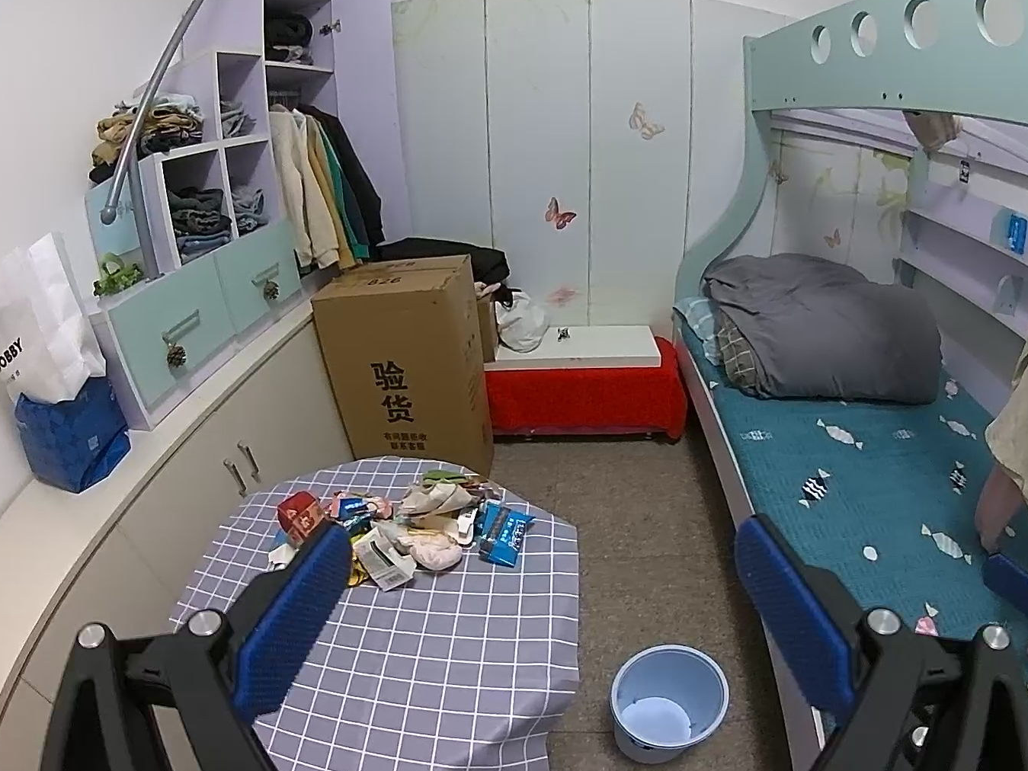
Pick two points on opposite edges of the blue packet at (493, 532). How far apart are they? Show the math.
Actual span ≈ 6.2 cm
Edges: (477, 526), (520, 543)
Span in pixels = √((520 - 477)² + (543 - 526)²) = 46 px
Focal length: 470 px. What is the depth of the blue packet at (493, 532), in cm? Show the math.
Distance from the camera = focal length · actual span / span in pixels = 470 · 6.2 / 46 = 63.3 cm
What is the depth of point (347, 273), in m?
1.446
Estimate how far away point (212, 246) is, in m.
0.952
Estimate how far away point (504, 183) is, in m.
1.738
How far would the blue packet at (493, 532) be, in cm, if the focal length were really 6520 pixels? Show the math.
Distance from the camera = focal length · actual span / span in pixels = 6520 · 6.2 / 46 = 878.8 cm
